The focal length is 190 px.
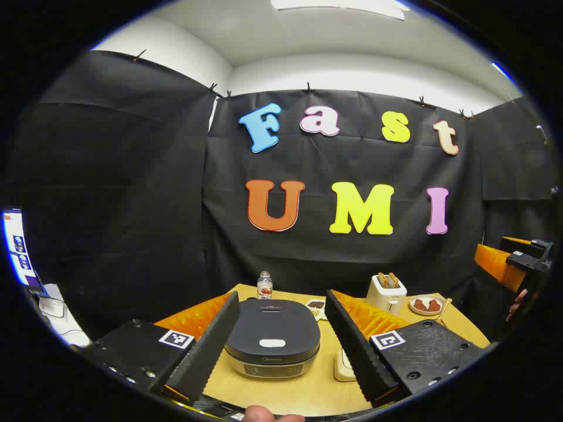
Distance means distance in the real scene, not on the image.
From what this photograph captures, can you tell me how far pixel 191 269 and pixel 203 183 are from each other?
0.548 metres

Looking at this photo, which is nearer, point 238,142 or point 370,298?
point 370,298

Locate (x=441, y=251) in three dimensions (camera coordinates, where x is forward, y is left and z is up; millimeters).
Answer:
(715, -862, -250)

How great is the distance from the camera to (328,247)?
916 millimetres

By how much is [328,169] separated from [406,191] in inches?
17.73

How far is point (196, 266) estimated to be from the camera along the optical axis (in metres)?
0.934

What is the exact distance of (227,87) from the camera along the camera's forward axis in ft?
3.442

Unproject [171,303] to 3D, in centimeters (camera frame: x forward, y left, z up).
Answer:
(75.4, 59.3, -55.6)

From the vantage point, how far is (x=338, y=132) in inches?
36.22

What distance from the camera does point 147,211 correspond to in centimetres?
69.1

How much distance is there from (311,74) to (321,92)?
0.257 m

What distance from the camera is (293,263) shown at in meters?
0.924

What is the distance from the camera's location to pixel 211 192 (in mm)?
986

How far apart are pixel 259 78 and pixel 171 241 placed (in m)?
1.330

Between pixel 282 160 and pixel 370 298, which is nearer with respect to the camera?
pixel 370 298

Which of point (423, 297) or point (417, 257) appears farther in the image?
point (417, 257)

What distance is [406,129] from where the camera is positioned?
2.700 ft

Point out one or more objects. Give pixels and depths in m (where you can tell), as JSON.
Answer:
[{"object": "small bottle", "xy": [264, 286], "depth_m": 0.671}, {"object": "dark rice cooker", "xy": [272, 346]}]
